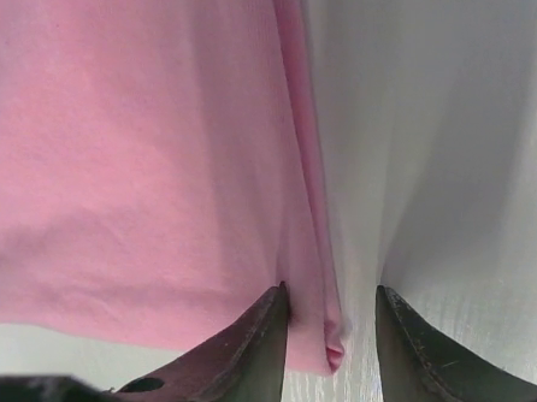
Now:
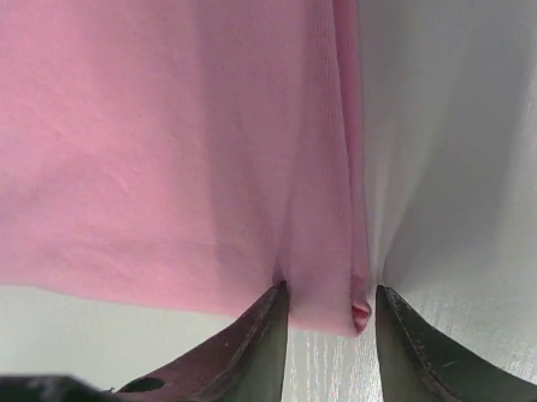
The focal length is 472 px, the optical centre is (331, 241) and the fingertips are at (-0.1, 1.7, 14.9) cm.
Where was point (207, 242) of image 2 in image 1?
[193, 290]
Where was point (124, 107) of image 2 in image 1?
[117, 173]
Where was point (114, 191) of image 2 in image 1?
[111, 243]
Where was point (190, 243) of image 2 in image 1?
[177, 291]
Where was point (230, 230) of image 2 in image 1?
[215, 279]
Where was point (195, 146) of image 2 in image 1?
[181, 205]
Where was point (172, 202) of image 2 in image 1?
[165, 251]
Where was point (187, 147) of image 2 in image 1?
[173, 206]
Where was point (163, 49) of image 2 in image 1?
[146, 126]
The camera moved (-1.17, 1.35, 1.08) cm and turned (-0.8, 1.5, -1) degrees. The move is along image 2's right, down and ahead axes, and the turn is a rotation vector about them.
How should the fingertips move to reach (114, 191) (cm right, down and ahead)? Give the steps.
Same point in image 1: (111, 243)
Lens distortion: small
Without the rotation = (111, 243) rotated by (0.8, -1.5, 1) degrees = (96, 232)
Parallax in y = 232 − 191 = 41 px
Pixels from centre = 232 − 241 = -9 px
Depth = (focal length × move down − pixels from centre × move ahead) ÷ parallax = (472 × 1.35 − (-9) × 1.08) ÷ 41 = (637.2 − (-9.72)) ÷ 41 = 646.92 ÷ 41 = 15.8 cm
Right of the camera = (x − centre x) × depth ÷ focal length = (114 − 331) × 15.8 ÷ 472 = -7.3 cm
Down from the camera = (y − centre y) × depth ÷ focal length = (191 − 241) × 15.8 ÷ 472 = -1.7 cm
Offset = (right, down, depth) − fingertips = (-7.3, -1.7, 15.8) − (-0.1, 1.7, 14.9) = (-7.2, -3.4, 0.9) cm
Between the fingers? no
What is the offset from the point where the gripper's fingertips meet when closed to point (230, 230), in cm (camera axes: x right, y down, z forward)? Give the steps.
Same point in image 1: (215, 279)
Lens distortion: small
Without the rotation = (215, 279) rotated by (0.8, -1.5, 1) degrees = (201, 270)
Parallax in y = 270 − 230 = 40 px
Pixels from centre = 270 − 241 = 29 px
Depth = (focal length × move down − pixels from centre × move ahead) ÷ parallax = (472 × 1.35 − 29 × 1.08) ÷ 40 = (637.2 − 31.32) ÷ 40 = 605.88 ÷ 40 = 15.1 cm
Right of the camera = (x − centre x) × depth ÷ focal length = (230 − 331) × 15.1 ÷ 472 = -3.2 cm
Down from the camera = (y − centre y) × depth ÷ focal length = (230 − 241) × 15.1 ÷ 472 = -0.4 cm
Offset = (right, down, depth) − fingertips = (-3.2, -0.4, 15.1) − (-0.1, 1.7, 14.9) = (-3.1, -2.1, 0.2) cm
Between the fingers? no
